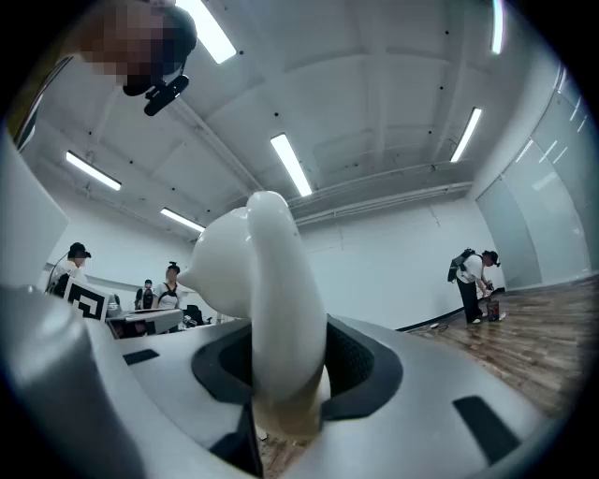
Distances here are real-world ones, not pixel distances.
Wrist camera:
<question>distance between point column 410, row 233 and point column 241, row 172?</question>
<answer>3.8 m</answer>
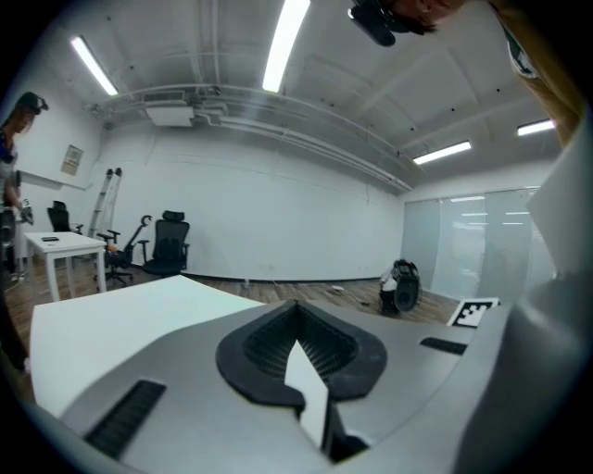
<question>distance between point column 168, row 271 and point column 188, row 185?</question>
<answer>1.6 m</answer>
